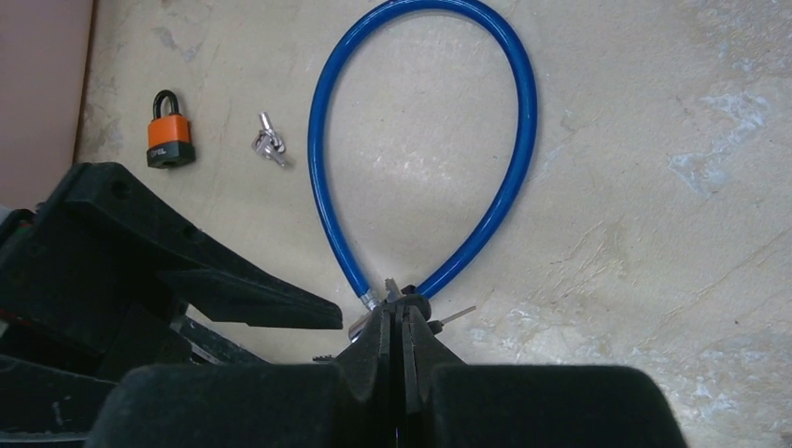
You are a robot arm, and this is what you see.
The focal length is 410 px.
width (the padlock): 4.1 centimetres.
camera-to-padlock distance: 36.7 centimetres.
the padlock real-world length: 7.6 centimetres.
